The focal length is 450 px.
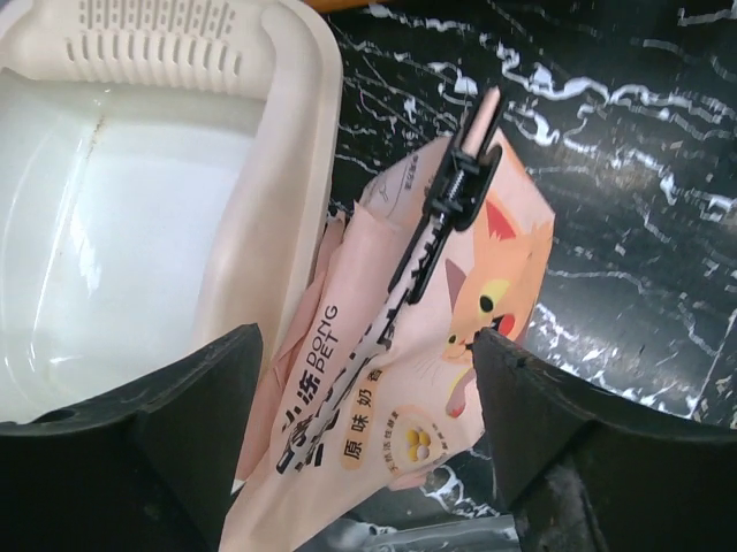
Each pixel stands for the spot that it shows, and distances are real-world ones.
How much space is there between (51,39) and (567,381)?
41.1 cm

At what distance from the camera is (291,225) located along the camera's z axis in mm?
291

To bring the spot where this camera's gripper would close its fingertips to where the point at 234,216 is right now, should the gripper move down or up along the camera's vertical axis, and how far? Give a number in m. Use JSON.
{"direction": "up", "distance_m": 0.054}

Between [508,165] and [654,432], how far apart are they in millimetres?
174

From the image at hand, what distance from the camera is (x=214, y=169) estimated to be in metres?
0.390

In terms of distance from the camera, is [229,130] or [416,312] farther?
[229,130]

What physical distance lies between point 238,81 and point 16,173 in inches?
8.97

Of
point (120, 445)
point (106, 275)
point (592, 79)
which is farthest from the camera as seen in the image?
point (106, 275)

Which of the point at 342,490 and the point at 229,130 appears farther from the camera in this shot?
the point at 229,130

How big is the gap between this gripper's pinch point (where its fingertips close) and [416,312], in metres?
0.068

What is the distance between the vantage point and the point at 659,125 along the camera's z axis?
348 mm

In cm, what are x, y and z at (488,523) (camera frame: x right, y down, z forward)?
(8.6, 17.7, 32.2)

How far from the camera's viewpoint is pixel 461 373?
0.249 m

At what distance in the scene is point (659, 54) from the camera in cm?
35.6

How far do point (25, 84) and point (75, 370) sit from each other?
235mm

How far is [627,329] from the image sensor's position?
33.1cm

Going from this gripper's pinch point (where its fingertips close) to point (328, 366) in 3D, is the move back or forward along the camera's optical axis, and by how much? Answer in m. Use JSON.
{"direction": "forward", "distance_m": 0.065}

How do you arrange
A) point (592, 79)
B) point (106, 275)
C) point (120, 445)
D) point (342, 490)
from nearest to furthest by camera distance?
point (120, 445) < point (342, 490) < point (592, 79) < point (106, 275)

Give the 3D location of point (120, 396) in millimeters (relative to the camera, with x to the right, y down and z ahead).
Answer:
(-48, 22, 86)

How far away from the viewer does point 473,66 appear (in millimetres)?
375

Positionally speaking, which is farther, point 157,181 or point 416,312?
point 157,181

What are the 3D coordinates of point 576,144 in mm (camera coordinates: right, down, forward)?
(164, -108, 355)

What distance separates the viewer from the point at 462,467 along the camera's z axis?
1.093 ft

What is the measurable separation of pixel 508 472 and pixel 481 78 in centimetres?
34.4

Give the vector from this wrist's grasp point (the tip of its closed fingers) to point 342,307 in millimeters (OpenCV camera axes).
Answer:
(-12, -6, 70)

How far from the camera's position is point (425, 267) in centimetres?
18.5

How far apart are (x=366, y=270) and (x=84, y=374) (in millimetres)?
303
